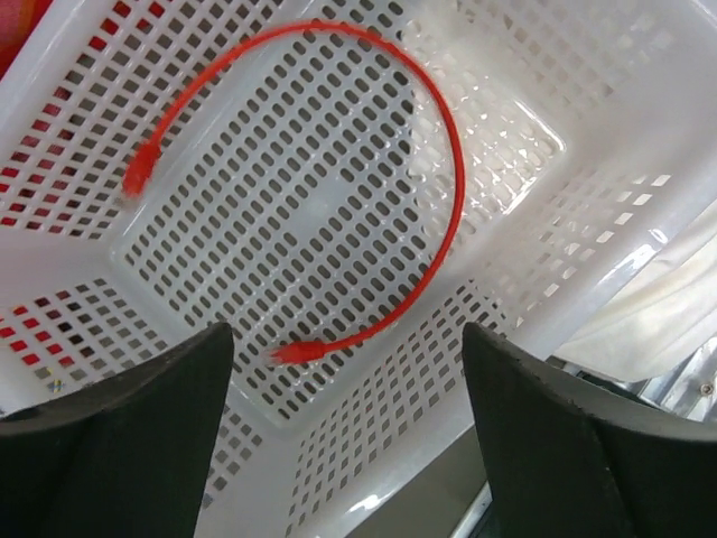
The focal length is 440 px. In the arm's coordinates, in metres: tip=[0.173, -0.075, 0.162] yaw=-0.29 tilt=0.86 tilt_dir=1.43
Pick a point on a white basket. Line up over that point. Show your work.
White basket: pixel (289, 219)
Spot straight below the gripper: (386, 298)
Error right in the picture ≈ -0.064 m
Error up in the picture ≈ 0.052 m
Picture right, in the arm's axes = (cos(yaw), sin(yaw)) = (cos(-0.29), sin(-0.29)) = (0.958, -0.286)
Picture up, in the arm's axes = (-sin(yaw), cos(yaw)) = (0.286, 0.958)
Move = error right × picture right + error up × picture up = -0.064 × (0.958, -0.286) + 0.052 × (0.286, 0.958) = (-0.046, 0.068) m
New position = tip + move = (0.173, -0.075) + (-0.046, 0.068) = (0.127, -0.007) m
Distance to move = √((-0.046)² + 0.068²) = 0.082 m
Lined up already (within 0.02 m)? 0.082 ≥ 0.02, so no
